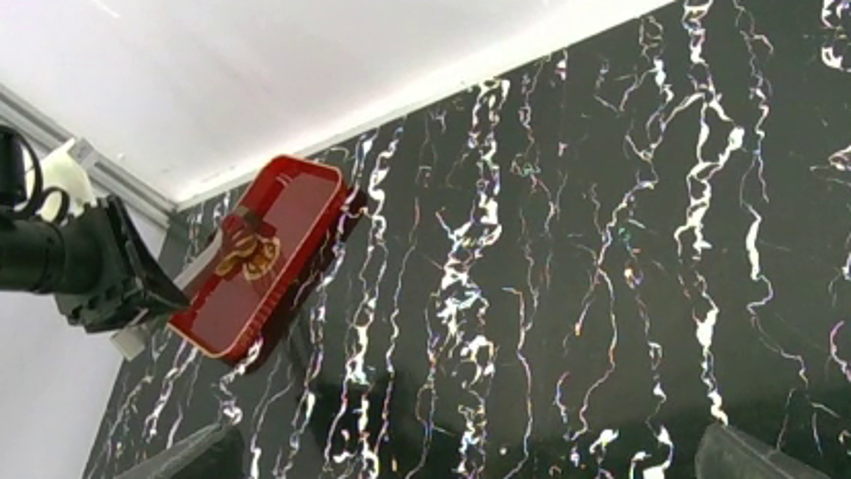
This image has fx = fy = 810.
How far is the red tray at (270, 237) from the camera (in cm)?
89.8
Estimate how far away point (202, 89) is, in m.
0.916
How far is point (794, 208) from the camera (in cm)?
55.1
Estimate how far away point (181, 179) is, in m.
1.073
